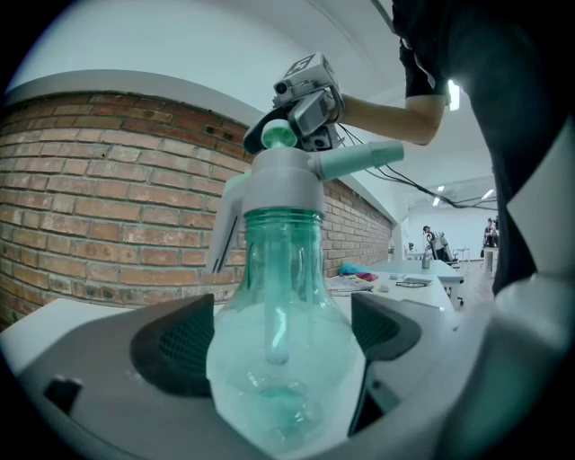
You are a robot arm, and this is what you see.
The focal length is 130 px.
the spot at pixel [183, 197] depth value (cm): 35
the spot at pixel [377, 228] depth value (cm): 162
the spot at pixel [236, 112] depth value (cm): 38
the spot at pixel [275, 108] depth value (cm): 17
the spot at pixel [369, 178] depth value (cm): 107
